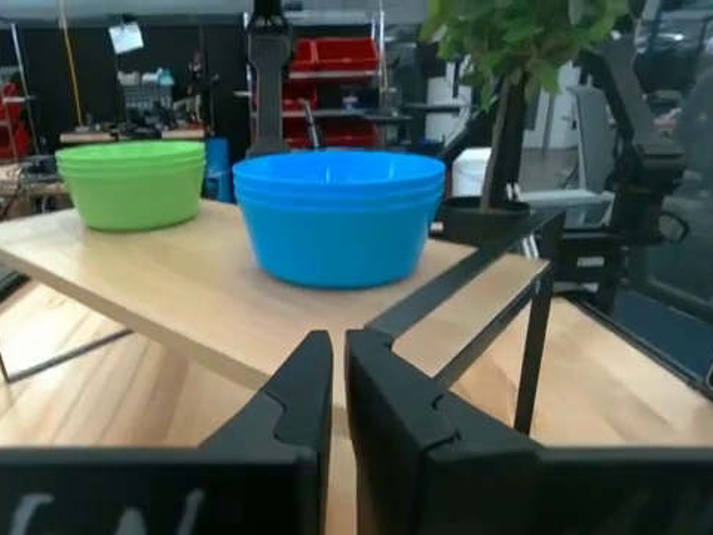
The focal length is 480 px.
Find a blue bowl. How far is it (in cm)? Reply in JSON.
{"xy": [324, 247], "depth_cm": 23.5}
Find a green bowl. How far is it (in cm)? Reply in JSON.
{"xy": [119, 205], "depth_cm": 36.2}
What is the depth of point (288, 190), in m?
0.225
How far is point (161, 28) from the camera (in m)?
4.527
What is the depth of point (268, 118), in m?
0.754
